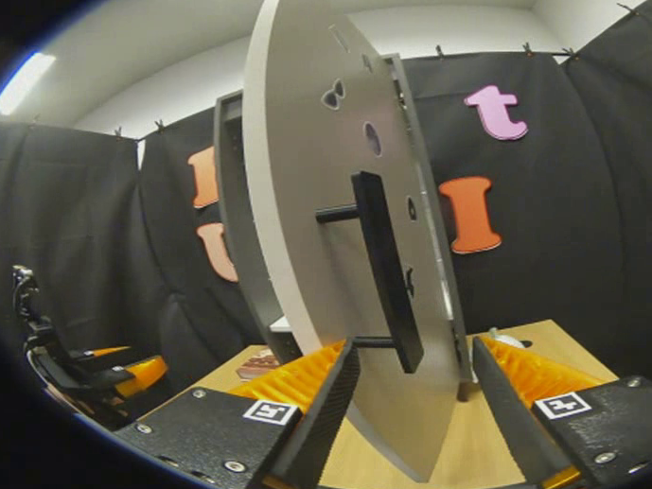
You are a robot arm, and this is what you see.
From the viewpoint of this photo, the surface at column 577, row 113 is 67.8cm away.
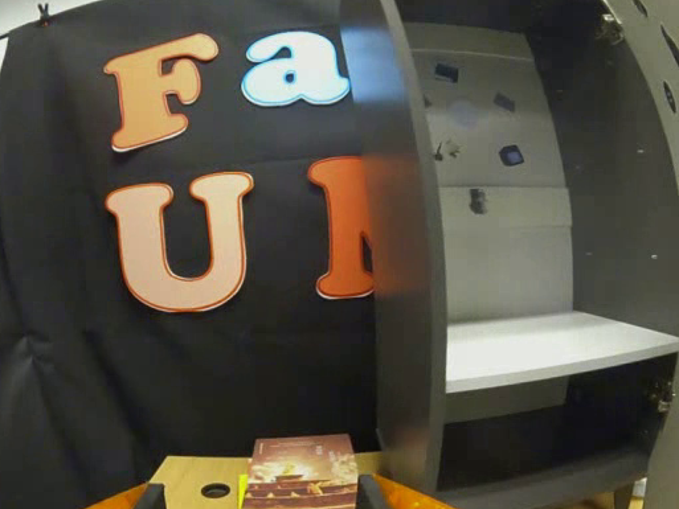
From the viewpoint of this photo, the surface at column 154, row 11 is 86.9cm away.
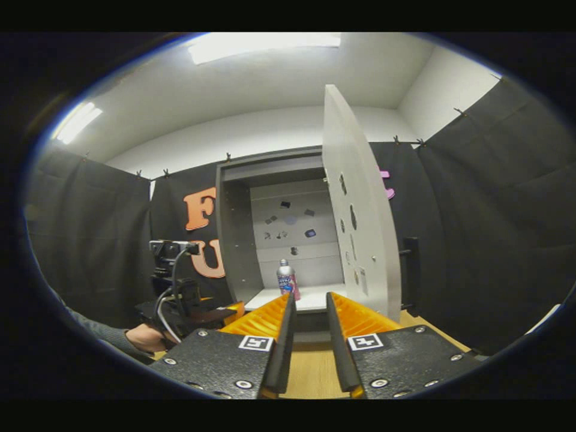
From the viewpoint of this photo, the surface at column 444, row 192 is 87.0cm away.
